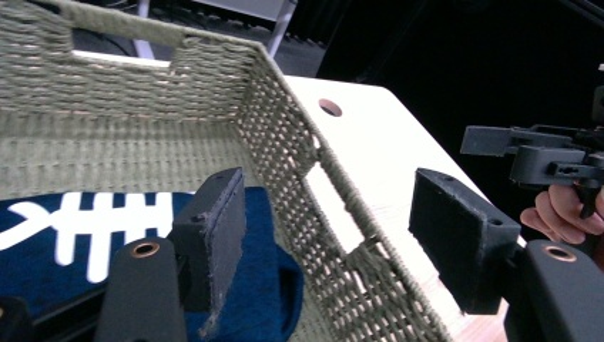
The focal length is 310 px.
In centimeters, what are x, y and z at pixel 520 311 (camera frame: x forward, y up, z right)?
(6.4, -2.9, 4.5)

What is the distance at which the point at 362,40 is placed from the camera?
169.0 cm

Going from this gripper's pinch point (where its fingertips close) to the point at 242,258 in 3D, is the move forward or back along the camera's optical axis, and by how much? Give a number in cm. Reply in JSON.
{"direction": "forward", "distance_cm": 12.7}

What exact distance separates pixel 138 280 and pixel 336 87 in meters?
0.608

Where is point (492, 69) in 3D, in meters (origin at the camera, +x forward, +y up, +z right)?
(1.316, 0.438, 0.814)

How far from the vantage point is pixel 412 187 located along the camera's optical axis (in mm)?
507

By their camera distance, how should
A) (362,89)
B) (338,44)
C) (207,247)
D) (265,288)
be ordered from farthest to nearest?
(338,44) > (362,89) > (265,288) > (207,247)

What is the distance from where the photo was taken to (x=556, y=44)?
113.7 cm

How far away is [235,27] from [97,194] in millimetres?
2172

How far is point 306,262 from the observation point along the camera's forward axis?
11.67 inches

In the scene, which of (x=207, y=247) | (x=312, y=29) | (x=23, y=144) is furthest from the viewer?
(x=312, y=29)

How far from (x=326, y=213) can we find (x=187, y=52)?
9.22 inches

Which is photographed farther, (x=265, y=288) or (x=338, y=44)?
(x=338, y=44)

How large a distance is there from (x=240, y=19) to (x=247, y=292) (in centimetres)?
227.2

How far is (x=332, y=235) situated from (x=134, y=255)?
214 millimetres

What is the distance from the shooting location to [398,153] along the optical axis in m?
0.560

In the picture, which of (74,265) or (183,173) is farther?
(183,173)

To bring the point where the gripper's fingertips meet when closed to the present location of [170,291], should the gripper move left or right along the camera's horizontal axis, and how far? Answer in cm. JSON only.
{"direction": "left", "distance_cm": 3.3}

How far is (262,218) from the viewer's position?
0.265 meters

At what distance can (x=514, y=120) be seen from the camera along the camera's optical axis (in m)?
1.228

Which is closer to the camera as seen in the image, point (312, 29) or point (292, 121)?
point (292, 121)

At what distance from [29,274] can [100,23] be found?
197mm

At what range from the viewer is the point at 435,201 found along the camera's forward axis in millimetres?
90

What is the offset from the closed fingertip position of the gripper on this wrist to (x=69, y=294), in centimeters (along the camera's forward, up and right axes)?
(5.7, -6.1, -13.9)

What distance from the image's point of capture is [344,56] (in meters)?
1.737

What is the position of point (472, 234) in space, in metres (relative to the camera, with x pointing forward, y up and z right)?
(0.074, -0.015, 0.041)

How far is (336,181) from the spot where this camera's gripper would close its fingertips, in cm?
13.9
